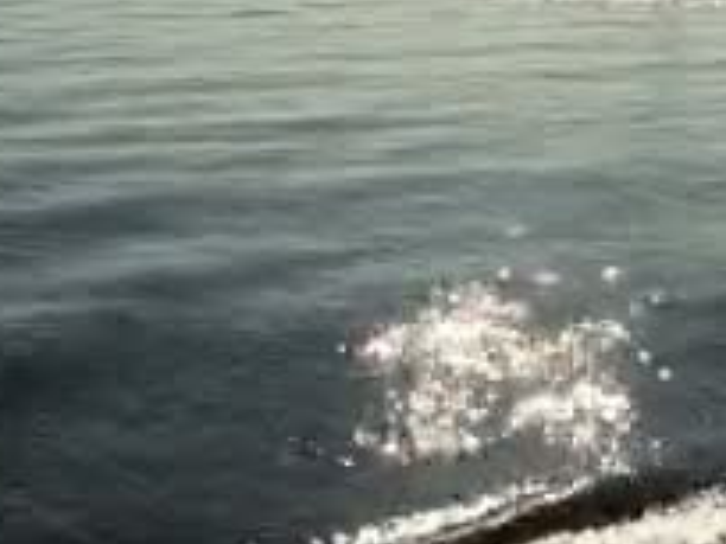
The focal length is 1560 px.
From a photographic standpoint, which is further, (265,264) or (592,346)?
(265,264)

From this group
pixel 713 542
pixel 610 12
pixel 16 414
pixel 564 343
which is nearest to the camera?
pixel 713 542

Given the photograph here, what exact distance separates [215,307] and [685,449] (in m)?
3.48

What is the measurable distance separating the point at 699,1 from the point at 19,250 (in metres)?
32.9

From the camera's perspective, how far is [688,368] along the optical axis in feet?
28.4

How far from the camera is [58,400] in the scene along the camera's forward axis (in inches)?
313

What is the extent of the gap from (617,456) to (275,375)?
6.81ft

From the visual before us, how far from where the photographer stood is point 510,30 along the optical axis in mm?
30786

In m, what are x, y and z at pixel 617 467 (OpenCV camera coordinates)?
(1.16, 0.89, 7.12)

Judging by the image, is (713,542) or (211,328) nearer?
(713,542)

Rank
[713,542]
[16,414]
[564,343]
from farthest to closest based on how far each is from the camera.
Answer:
1. [564,343]
2. [16,414]
3. [713,542]

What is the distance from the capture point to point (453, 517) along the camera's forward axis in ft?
21.5

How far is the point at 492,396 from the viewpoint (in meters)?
8.08

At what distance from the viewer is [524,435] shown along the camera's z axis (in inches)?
296

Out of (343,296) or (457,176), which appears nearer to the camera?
(343,296)

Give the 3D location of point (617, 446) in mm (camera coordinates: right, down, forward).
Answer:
(1205, 827, 7404)

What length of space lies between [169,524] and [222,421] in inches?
51.8

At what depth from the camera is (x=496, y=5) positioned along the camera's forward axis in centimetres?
3784

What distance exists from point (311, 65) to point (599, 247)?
1233 cm

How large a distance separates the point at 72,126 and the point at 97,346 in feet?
27.8

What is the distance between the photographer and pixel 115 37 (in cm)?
2695

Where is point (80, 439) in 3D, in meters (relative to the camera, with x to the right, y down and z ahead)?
(-1.35, 0.80, 7.44)

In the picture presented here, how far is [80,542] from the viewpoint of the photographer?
20.6ft
